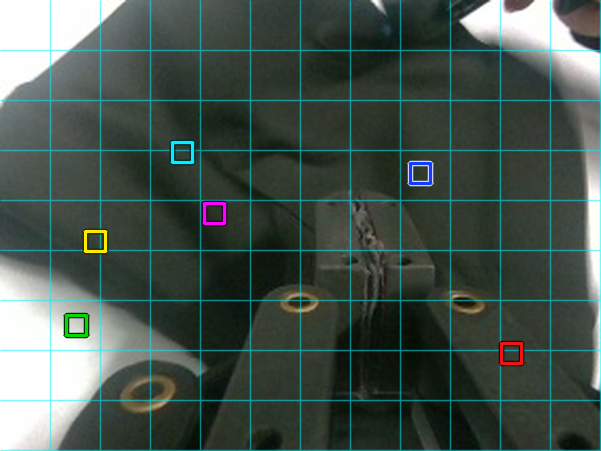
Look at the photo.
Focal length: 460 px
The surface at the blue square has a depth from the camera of 181 millimeters.
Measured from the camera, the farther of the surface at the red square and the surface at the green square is the surface at the green square.
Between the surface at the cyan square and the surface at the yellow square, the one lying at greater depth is the surface at the cyan square.
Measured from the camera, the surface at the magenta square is 125 millimeters away.
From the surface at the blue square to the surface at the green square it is 131 millimeters.
